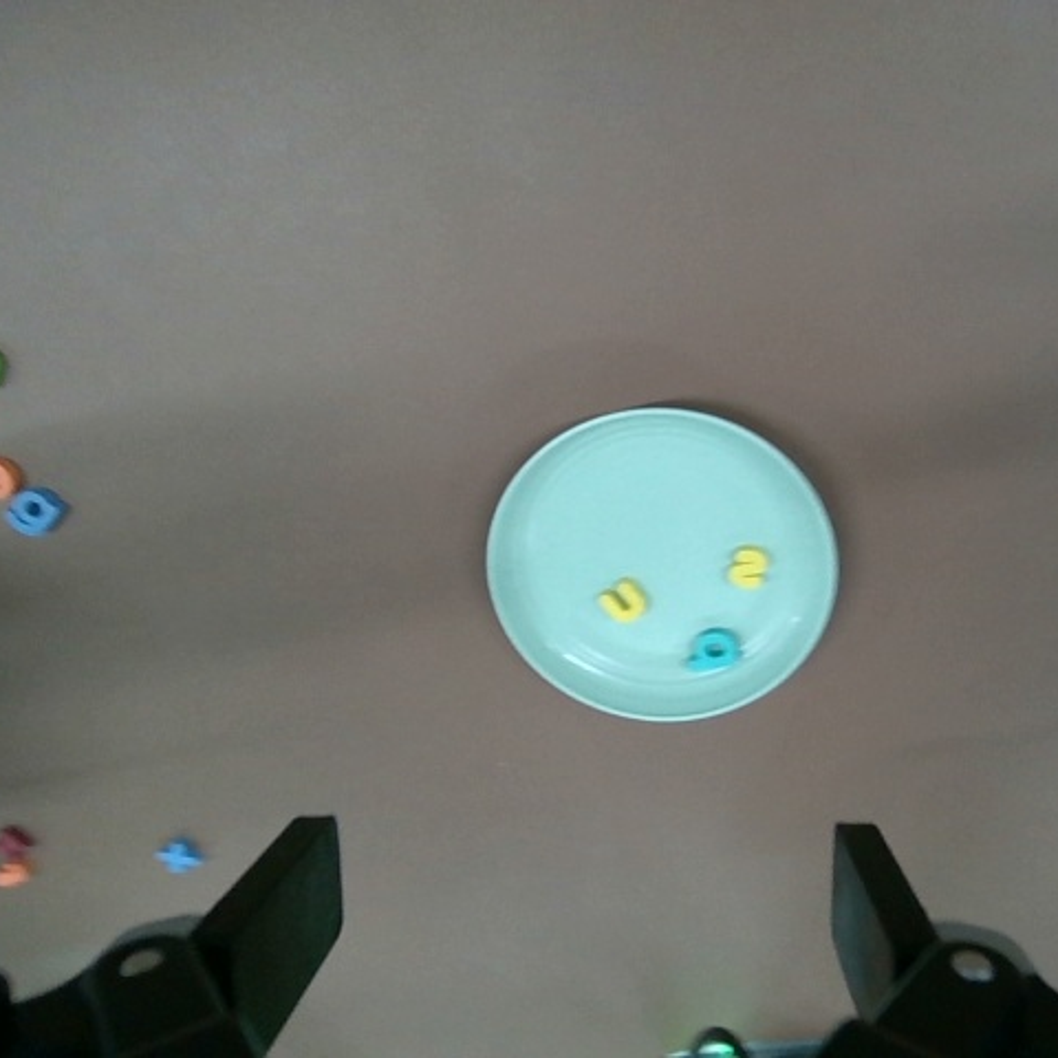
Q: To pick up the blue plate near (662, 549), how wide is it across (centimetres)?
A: 19.8 cm.
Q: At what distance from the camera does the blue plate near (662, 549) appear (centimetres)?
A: 50.2 cm.
